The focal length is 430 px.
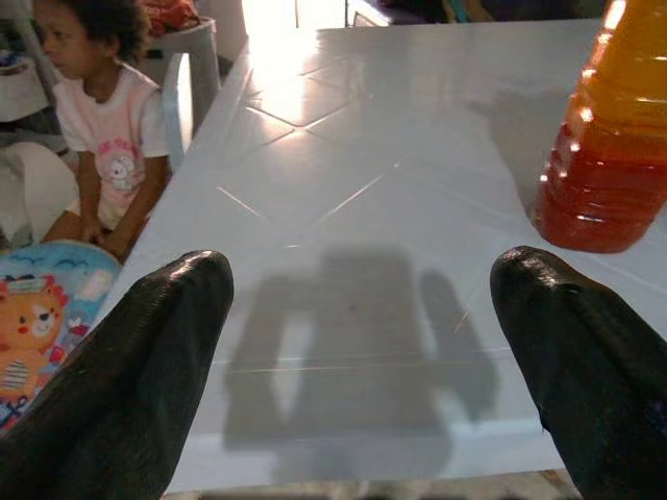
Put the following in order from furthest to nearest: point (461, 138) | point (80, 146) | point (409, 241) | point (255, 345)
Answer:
point (80, 146) → point (461, 138) → point (409, 241) → point (255, 345)

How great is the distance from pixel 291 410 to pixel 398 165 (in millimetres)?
219

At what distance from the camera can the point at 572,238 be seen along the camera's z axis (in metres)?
0.236

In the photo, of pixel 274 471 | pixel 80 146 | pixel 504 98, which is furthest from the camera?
pixel 80 146

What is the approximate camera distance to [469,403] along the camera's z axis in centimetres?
16.7

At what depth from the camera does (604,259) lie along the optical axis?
23.4 cm

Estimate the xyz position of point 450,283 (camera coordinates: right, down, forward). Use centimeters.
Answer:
(6.0, 1.8, 22.1)

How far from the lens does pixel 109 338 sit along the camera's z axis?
2.53 inches

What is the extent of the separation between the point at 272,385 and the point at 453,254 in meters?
0.127

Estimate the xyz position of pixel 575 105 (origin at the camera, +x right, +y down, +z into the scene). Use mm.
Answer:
(121, -73, 210)

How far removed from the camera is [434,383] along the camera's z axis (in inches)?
6.85

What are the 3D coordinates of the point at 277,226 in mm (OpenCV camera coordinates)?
(-36, -14, 264)

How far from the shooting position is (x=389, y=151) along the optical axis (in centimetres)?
34.7

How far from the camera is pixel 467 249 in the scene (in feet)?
0.797

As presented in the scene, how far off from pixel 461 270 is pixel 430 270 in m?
0.017

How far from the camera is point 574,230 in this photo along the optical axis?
9.15 inches

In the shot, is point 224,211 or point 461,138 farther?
point 461,138

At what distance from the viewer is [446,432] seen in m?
0.157

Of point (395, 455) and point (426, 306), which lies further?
point (426, 306)

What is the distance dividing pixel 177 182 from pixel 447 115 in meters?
0.261

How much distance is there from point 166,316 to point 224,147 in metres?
0.312

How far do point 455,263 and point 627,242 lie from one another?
96 mm

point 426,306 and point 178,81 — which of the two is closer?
point 426,306
